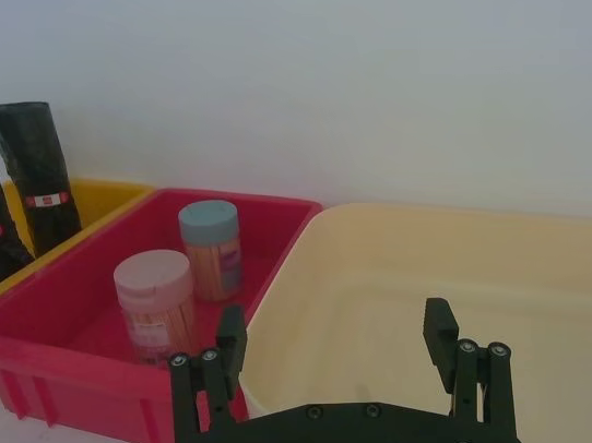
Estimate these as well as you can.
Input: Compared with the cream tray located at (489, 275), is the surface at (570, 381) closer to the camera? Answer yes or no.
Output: yes
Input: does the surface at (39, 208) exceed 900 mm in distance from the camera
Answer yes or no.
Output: no
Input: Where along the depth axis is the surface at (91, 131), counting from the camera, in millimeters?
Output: 461 mm or so.
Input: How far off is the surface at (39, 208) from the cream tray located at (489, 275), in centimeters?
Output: Estimated: 42.3 cm.
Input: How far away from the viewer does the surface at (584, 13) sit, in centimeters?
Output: It's about 29.6 cm away.
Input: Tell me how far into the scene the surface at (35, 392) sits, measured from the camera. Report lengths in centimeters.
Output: 25.8 cm, roughly.
